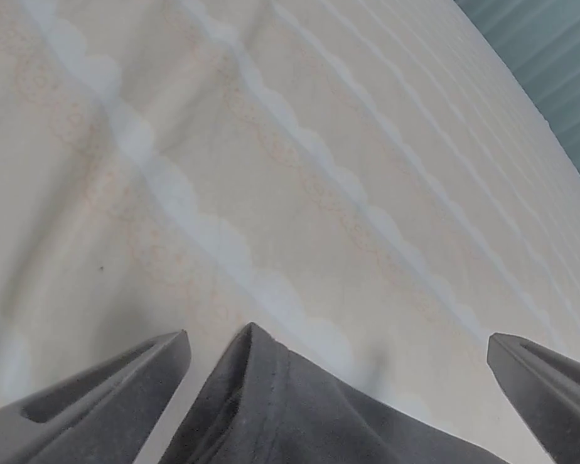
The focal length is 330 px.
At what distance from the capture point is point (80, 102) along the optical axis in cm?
10.6

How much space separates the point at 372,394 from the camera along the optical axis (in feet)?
0.432

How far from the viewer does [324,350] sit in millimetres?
128

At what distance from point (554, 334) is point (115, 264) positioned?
0.355 meters

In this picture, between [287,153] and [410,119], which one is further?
[410,119]

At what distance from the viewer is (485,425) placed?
159 millimetres

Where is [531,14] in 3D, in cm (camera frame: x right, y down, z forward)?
(97.9, -88.1, 91.6)

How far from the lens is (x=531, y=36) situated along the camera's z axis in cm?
97.3

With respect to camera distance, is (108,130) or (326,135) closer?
(108,130)

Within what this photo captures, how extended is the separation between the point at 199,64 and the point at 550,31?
153.8 centimetres

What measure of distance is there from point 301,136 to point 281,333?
0.098 metres

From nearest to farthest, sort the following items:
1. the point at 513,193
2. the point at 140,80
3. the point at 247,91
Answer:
the point at 140,80, the point at 247,91, the point at 513,193

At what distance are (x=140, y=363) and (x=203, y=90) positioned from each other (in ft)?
0.373

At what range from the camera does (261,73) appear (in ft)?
0.542

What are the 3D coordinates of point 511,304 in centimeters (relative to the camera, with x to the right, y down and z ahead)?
(17.4, 6.4, 22.3)

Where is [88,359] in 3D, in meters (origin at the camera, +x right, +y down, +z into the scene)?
(-0.058, 0.038, 0.086)

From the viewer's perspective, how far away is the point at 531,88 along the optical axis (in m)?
1.107

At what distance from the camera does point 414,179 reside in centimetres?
21.0

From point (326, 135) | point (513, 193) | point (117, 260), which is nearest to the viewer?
point (117, 260)

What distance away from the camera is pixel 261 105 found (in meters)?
0.156

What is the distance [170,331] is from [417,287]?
128 millimetres

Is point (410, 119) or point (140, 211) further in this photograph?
point (410, 119)

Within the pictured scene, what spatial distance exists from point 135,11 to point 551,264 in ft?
1.485
